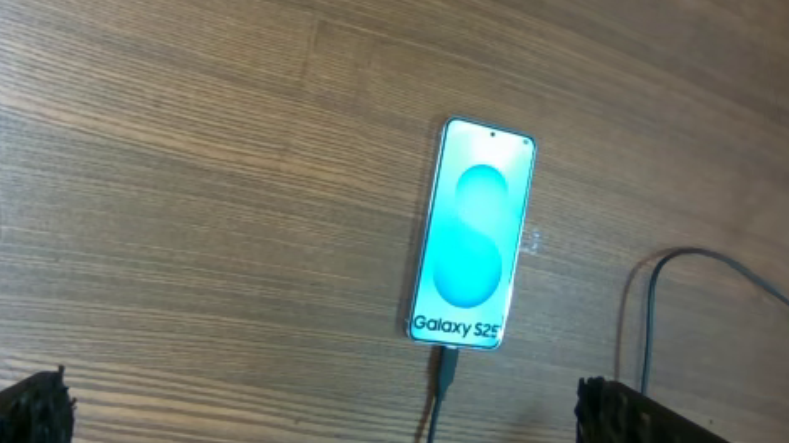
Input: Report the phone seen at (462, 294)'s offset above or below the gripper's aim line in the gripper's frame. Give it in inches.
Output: 5 inches down
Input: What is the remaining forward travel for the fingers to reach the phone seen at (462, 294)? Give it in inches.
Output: about 9 inches
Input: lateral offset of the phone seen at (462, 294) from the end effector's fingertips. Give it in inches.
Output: 3 inches to the right
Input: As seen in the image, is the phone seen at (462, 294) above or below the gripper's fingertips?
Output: above
